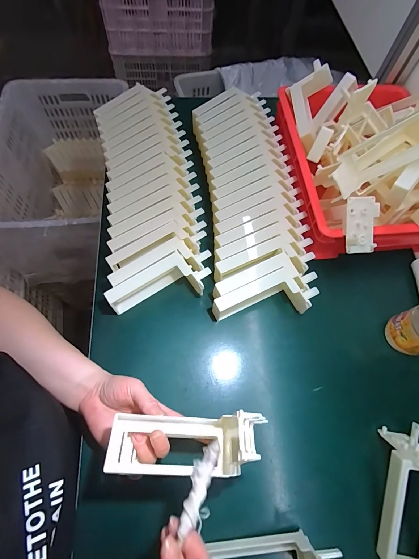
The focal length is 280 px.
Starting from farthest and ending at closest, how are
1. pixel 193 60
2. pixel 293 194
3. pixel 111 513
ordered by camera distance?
pixel 193 60, pixel 293 194, pixel 111 513

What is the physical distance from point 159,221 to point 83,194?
712 millimetres

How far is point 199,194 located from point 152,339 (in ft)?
0.797

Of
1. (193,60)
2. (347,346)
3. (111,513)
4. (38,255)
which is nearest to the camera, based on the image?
(111,513)

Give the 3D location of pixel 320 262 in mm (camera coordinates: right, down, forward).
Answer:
(185, -28, 469)

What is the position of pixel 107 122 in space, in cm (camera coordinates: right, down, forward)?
(-18.8, -28.9, 51.8)

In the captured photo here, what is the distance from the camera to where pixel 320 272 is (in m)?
0.463

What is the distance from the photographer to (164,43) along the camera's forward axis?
1.436 meters

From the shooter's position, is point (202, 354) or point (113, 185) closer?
point (202, 354)

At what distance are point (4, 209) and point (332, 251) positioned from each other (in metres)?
0.827

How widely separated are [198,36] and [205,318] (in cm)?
164.0

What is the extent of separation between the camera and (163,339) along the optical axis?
42.3 centimetres

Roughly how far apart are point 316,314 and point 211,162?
317 mm

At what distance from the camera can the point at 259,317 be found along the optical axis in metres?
0.437

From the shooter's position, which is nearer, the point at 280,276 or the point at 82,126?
the point at 280,276

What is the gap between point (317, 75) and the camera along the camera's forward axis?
500 mm

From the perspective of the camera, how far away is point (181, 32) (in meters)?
1.379

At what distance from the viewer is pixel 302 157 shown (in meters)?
0.480

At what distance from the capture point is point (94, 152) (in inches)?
39.77

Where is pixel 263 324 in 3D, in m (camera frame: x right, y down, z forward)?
(0.084, 0.069, 0.434)

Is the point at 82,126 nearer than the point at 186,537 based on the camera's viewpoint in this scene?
No

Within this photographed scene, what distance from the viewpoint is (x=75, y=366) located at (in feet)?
1.165

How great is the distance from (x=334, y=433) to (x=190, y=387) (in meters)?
0.203
